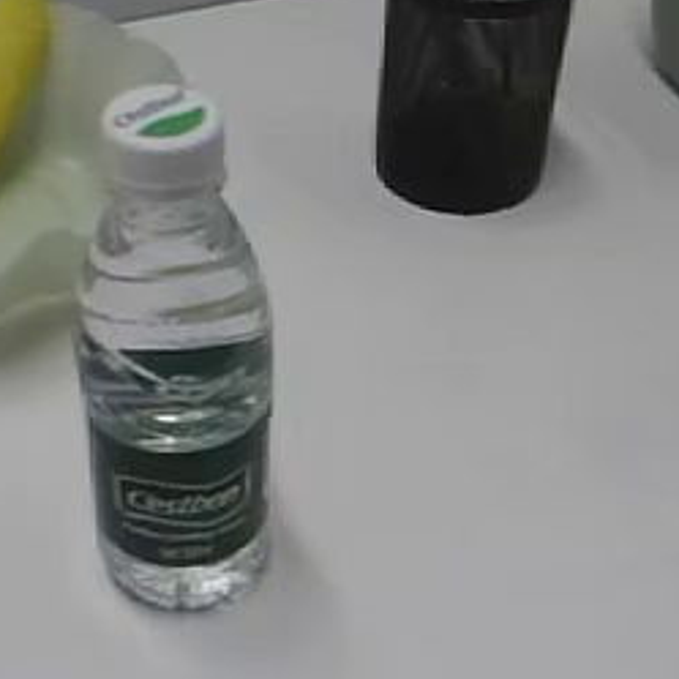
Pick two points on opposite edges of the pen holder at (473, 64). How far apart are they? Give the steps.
Real span ~ 7.6 cm
Edge pixels: (381, 57), (561, 68)
Span in pixels = sqrt((561 - 381)**2 + (68 - 57)**2) = 180 px
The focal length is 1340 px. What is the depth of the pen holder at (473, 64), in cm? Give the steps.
Distance = focal length * real span / span in pixels = 1340 * 7.6 / 180 = 56.6 cm
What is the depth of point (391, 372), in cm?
52.8
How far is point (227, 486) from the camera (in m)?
0.407
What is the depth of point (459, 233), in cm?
59.1
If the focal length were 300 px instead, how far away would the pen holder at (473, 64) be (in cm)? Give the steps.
Distance = focal length * real span / span in pixels = 300 * 7.6 / 180 = 12.7 cm
